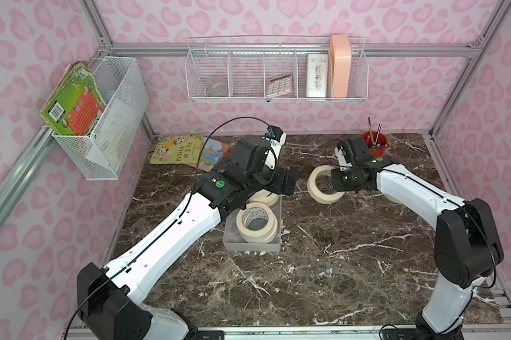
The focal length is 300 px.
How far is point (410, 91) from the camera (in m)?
1.126
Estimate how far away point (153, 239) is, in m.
0.455
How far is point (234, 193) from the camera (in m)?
0.526
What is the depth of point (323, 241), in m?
0.934
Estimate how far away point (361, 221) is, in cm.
97.5
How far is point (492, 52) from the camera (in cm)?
94.6
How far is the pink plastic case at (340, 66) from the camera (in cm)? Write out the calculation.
Actual span: about 18.2 cm
Edges: (340, 34), (340, 97)
Span in the image = 97 - 34 = 63 px
Depth = focal length * actual span / span in the image = 300 * 18.2 / 63 = 86.7 cm
